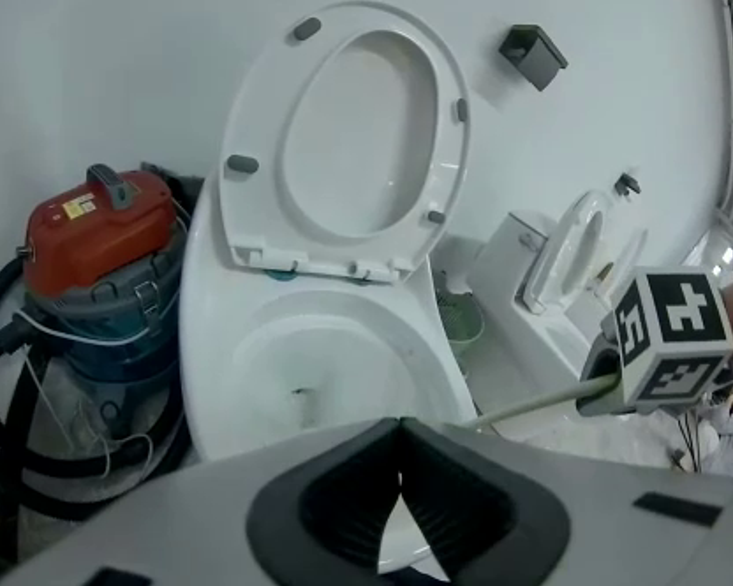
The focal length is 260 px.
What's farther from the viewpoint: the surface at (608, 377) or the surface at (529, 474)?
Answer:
the surface at (608, 377)
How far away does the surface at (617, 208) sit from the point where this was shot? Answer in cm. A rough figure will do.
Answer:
Around 119cm.
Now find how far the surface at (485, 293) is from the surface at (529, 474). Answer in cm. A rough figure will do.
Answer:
It comes to 88cm.
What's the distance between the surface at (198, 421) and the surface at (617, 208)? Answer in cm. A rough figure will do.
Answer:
Close to 206cm.
